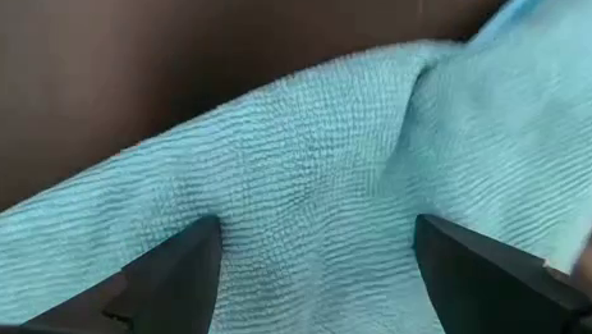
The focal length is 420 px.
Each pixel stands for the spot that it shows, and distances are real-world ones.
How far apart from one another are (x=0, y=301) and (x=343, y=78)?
103 mm

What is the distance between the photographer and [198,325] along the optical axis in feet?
0.301

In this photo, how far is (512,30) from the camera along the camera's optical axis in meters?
0.114

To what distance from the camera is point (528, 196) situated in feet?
0.360

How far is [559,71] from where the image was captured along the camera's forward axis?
110mm

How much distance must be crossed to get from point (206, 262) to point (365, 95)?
5.6cm

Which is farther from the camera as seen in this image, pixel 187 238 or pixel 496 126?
pixel 496 126

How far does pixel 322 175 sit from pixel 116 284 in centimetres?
5.7

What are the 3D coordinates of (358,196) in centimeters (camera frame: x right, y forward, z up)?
(1.7, 11.2, -0.8)

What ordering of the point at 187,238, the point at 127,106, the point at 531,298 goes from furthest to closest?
the point at 127,106 → the point at 187,238 → the point at 531,298

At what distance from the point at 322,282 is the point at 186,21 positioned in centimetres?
7.8

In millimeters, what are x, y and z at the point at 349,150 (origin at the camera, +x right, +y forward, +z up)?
(14, 107, 4)

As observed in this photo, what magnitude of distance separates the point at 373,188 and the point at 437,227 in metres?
0.023

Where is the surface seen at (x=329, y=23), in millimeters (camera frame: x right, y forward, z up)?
(9, 119, 41)

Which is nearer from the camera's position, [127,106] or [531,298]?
[531,298]

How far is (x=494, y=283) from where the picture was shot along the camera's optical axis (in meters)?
0.074

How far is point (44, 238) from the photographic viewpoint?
0.326 ft

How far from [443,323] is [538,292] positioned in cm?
3.2

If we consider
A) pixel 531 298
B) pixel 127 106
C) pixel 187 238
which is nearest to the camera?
pixel 531 298

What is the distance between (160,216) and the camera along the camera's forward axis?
10.3 cm

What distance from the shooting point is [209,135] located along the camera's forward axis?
0.333 ft

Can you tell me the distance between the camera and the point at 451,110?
0.110 m

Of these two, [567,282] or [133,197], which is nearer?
[567,282]
